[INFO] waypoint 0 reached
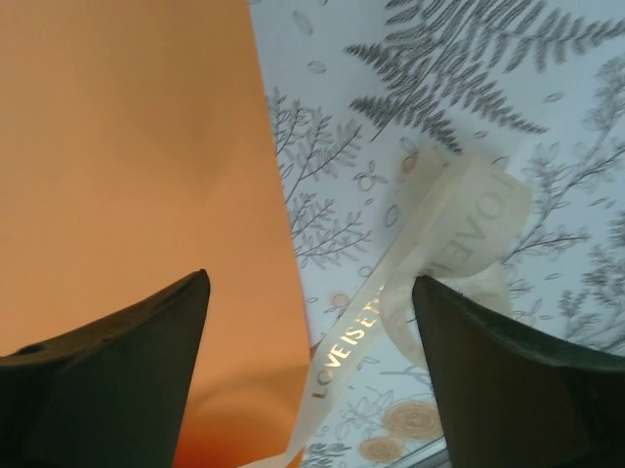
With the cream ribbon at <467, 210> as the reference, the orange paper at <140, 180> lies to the left in the picture.
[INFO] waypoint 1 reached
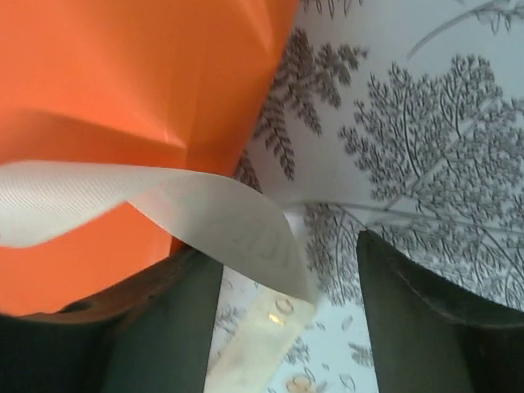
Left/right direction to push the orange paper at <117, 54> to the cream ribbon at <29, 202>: left.
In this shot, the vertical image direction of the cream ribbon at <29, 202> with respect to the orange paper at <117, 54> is down.
